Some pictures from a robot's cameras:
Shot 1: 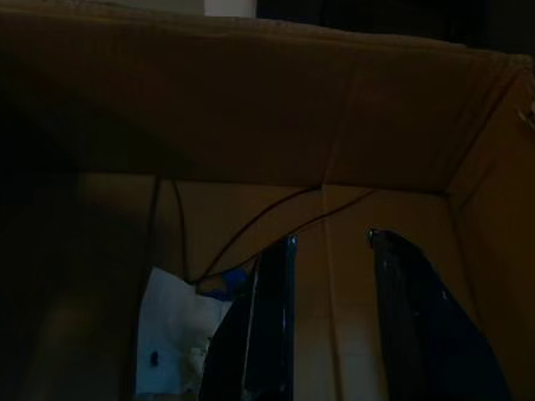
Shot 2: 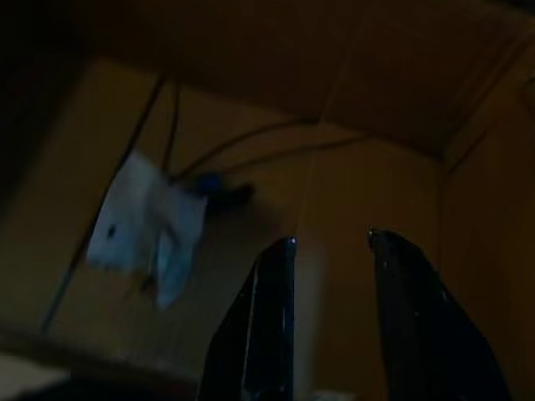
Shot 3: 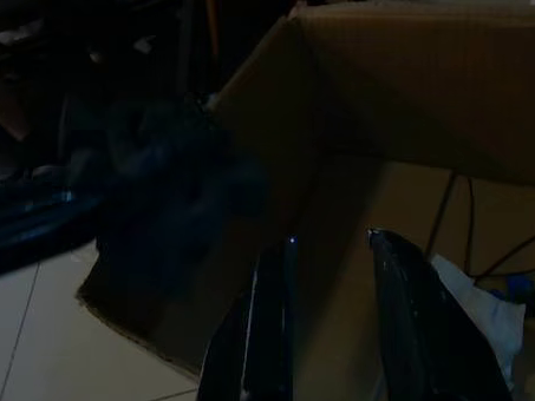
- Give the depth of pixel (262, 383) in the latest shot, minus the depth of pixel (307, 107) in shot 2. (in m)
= -0.409
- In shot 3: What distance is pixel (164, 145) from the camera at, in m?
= 0.198
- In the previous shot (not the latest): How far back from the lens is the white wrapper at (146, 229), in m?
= 0.392
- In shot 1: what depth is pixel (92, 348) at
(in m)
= 0.378
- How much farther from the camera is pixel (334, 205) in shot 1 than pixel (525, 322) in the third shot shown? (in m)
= 0.099
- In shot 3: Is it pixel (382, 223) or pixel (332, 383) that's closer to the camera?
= pixel (332, 383)
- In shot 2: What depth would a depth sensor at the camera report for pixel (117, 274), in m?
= 0.391
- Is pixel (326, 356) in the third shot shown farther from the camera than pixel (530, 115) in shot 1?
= yes
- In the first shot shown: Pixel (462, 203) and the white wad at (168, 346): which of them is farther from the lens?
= pixel (462, 203)
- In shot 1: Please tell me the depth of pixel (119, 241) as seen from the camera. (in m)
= 0.428
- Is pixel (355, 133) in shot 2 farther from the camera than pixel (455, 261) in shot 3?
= yes
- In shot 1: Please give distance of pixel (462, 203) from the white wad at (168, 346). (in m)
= 0.287
